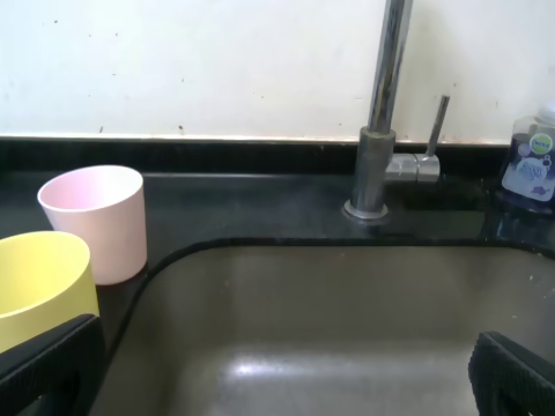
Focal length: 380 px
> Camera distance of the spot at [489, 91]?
48.0 centimetres
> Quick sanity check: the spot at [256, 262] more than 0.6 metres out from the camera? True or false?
false
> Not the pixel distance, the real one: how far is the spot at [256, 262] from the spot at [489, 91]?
37.0 centimetres
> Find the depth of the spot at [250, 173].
51.2 centimetres
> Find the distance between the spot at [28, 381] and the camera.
7.0 centimetres
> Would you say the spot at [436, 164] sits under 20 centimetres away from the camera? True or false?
false
